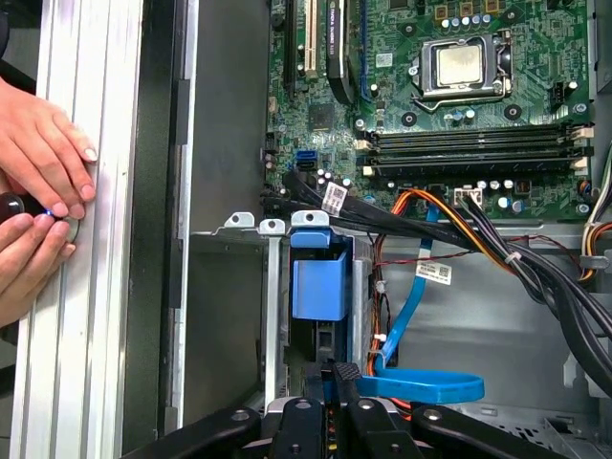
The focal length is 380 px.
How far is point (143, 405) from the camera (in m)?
0.17
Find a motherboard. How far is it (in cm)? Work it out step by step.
Pixel: (455, 99)
Edges: (268, 110), (590, 110)
Span in the image = 590 − 268 = 322 px
Physical span ≈ 24.8 cm
Distance from the camera = focal length × physical span ÷ span in the image = 380 × 24.8 ÷ 322 = 29.3 cm
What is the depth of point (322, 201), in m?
0.25
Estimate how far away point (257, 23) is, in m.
0.31
